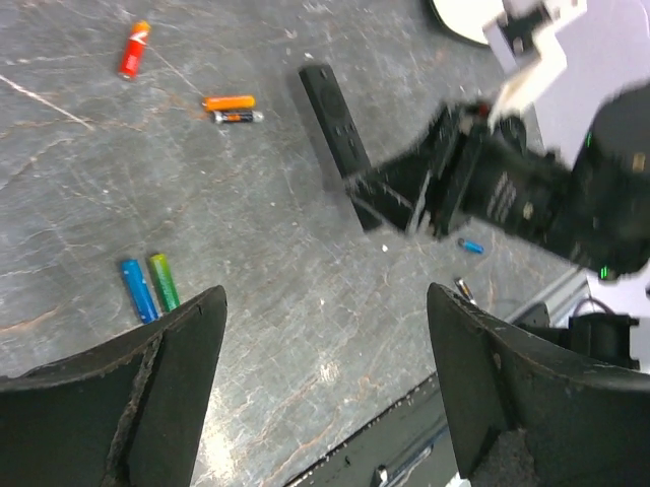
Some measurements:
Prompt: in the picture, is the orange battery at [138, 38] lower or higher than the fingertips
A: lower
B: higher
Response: B

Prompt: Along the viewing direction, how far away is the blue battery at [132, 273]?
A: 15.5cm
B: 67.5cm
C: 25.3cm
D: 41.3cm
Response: C

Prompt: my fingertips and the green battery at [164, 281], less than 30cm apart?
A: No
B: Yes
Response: B

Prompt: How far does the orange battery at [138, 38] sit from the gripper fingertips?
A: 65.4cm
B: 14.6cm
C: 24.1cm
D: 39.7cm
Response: C

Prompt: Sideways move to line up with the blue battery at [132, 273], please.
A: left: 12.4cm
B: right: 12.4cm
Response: A

